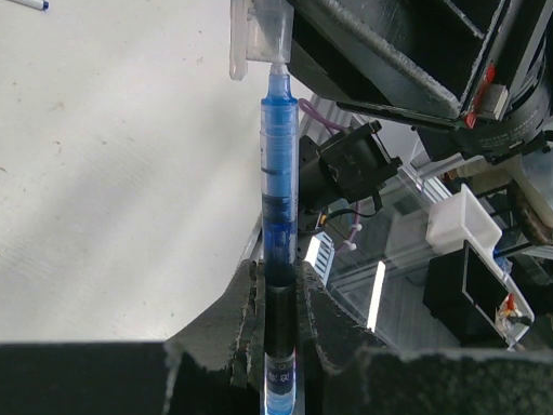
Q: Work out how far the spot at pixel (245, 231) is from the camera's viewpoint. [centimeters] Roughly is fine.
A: 49 cm.
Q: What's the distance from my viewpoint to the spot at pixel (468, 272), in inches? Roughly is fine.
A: 28 in.
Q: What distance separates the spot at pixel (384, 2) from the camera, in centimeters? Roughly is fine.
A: 11 cm.
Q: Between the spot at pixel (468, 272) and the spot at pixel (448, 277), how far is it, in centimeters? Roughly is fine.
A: 6 cm.
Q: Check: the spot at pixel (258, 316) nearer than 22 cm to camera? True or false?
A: True.
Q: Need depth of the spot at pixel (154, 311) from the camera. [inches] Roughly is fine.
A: 15 in.
